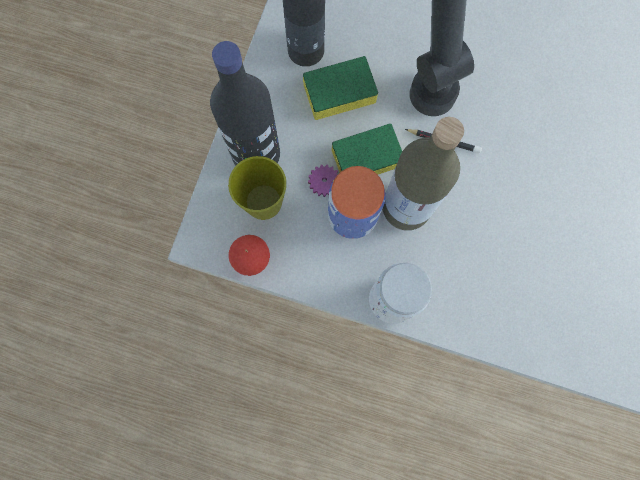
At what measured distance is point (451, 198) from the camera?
0.903 metres

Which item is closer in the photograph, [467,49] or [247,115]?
[247,115]

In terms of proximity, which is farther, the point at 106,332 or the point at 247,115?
the point at 106,332

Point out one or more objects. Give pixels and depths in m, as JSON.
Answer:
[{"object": "sponge", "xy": [340, 87], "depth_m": 0.902}]

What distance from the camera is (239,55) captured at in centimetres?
62.3

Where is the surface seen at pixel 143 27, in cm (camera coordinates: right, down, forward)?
(-59.7, -71.8, 198.5)

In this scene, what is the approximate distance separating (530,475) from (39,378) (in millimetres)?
1467

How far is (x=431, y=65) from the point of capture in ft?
2.666

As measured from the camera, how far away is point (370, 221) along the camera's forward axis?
2.613ft

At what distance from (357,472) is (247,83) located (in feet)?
4.388

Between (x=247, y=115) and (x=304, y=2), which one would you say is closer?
(x=247, y=115)

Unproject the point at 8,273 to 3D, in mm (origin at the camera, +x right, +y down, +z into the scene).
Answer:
(-961, 103, 1812)

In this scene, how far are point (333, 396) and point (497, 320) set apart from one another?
96.5cm

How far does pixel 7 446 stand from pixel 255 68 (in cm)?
141.3

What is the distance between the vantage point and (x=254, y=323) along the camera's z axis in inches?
70.15

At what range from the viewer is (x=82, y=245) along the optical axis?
1831 millimetres

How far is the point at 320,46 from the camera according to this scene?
2.981 ft

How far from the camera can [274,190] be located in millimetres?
901
